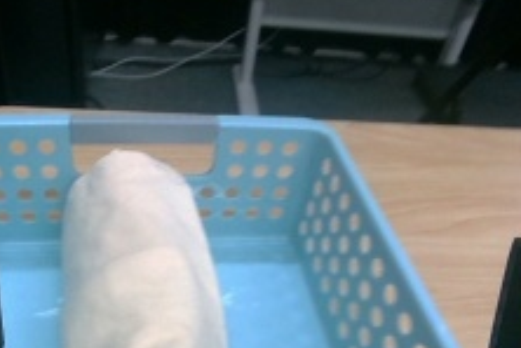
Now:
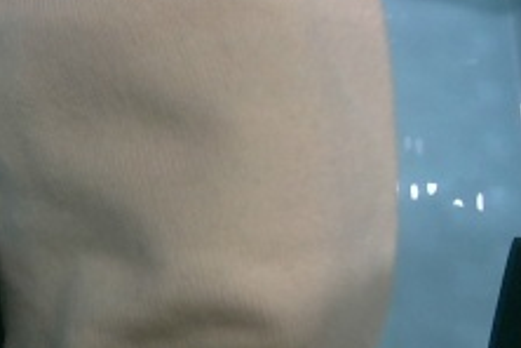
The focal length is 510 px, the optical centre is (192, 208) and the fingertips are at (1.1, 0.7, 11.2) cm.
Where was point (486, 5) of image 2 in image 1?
[284, 261]
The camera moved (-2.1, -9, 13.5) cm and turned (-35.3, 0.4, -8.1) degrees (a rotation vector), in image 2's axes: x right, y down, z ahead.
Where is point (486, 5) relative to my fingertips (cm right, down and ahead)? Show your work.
Same point in image 1: (284, 261)
Lens distortion: small
Corrected for the turn = (284, 261) rotated by (35.3, -0.4, 8.1) degrees = (307, -62)
Shift in x = 307 - 486 = -179 px
Pixels from centre = 307 - 192 = 115 px
Depth = (focal length * move right - pixels from centre * move ahead) / shift = (510 * (-2.1) - 115 * 13.5) / (-179) = (-1071 - 1552.5) / (-179) = -2623.5 / (-179) = 14.7 cm
Right of the camera = (x - centre x) * depth / focal length = (486 - 192) * 14.7 / 510 = 8.5 cm
Down from the camera = (y - centre y) * depth / focal length = (5 - 208) * 14.7 / 510 = -5.9 cm
Offset = (right, down, depth) - fingertips = (8.5, -5.9, 14.7) - (1.1, 0.7, 11.2) = (7.4, -6.6, 3.5) cm
Would the fingertips close on that exact spot? no
